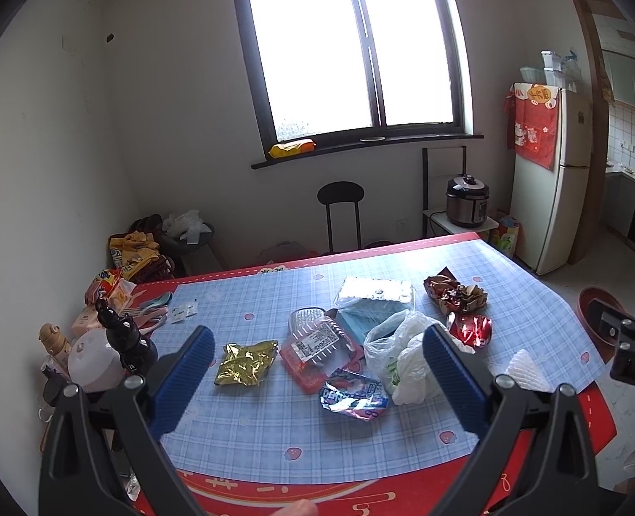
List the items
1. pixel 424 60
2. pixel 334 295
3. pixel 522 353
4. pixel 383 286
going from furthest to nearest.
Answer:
pixel 424 60, pixel 334 295, pixel 383 286, pixel 522 353

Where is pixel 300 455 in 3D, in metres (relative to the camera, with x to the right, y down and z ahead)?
(-0.030, 0.331, 0.342)

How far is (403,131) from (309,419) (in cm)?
169.5

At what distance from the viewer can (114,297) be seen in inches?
27.75

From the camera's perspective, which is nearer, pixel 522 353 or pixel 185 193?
pixel 522 353

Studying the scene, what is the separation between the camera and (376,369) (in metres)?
0.436

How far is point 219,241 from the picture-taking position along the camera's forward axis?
154.5 centimetres

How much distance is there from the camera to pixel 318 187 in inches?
58.67

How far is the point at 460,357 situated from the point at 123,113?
1.753 metres

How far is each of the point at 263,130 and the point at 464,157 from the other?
137.3 cm

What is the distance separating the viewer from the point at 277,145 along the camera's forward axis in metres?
1.368

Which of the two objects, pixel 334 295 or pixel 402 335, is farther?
pixel 334 295

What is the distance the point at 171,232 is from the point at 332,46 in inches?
56.06

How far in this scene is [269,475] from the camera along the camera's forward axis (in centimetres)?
31.1

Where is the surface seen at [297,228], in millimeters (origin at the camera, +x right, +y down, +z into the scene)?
(-125, -184, 1597)

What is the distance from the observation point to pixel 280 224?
1.565m

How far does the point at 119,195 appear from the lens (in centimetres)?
111.8

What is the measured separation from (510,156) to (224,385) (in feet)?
7.600

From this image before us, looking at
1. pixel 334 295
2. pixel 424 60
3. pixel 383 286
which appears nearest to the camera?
pixel 383 286

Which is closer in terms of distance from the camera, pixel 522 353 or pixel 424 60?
pixel 522 353

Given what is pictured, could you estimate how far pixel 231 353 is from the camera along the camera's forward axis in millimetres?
540

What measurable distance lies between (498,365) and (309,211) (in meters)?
1.329

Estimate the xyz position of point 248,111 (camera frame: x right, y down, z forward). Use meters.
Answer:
(-0.374, -0.796, 1.212)
